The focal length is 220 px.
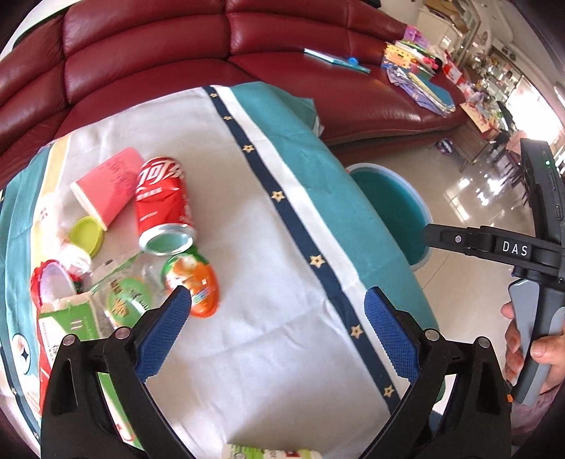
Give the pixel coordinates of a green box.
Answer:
[67,318]

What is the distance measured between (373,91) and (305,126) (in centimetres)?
59.9

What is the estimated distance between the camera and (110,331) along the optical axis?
13.9 cm

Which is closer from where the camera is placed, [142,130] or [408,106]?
[142,130]

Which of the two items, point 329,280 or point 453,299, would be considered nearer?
point 329,280

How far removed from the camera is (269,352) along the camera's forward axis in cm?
17.9

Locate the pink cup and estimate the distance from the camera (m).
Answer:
(106,185), 0.172 m

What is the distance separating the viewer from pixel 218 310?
0.190 meters

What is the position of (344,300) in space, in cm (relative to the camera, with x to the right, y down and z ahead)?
(7.3, 7.4, 21.4)

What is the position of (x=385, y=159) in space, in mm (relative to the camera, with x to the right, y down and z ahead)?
(646, -418, 1121)

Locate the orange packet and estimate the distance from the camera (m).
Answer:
(198, 286), 0.180 m

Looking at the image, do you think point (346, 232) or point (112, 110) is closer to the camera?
point (346, 232)

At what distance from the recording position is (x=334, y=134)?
0.566 meters

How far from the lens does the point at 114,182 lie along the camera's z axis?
0.590 ft

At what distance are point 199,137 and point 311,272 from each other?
0.246 meters

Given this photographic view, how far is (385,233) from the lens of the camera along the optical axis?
262mm

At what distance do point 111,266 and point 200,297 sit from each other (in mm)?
104

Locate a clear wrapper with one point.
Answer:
(124, 282)

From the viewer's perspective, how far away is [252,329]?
18.7 cm

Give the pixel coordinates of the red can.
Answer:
[163,201]

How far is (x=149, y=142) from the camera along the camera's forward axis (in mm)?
276

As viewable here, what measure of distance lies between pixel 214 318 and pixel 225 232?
91mm

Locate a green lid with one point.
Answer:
[87, 235]
